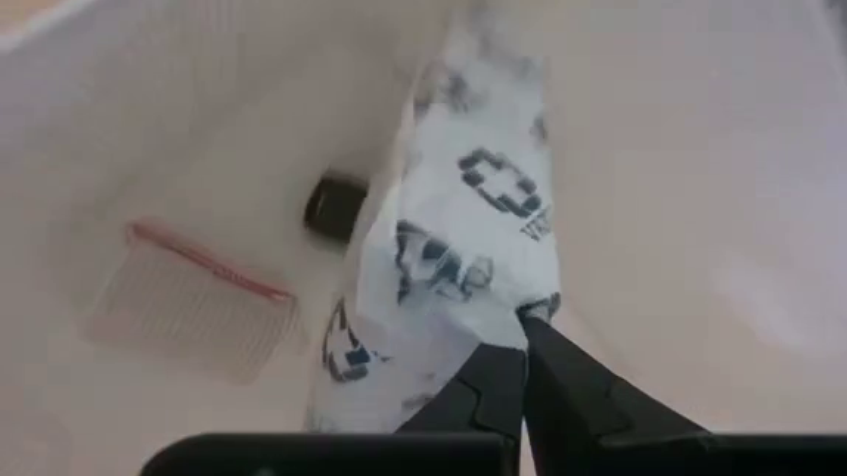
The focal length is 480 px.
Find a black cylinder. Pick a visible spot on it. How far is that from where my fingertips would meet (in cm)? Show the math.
Where the fingertips would meet: at (520, 334), depth ≈ 10.9 cm
Black cylinder: at (337, 205), depth ≈ 28.9 cm
Ahead = object depth - fingertip depth = 28.9 - 10.9 = 18.0 cm
Right of the fingertips ≈ -9.3 cm
Down from the fingertips ≈ -4.7 cm
Distance = √(ahead² + right² + down²) = √(18.0² + (-9.3)² + (-4.7)²) = 20.8 cm
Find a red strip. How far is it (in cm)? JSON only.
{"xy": [194, 298], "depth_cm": 25.5}
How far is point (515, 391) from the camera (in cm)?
7.0
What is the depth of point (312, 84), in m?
0.28
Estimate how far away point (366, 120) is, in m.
0.30
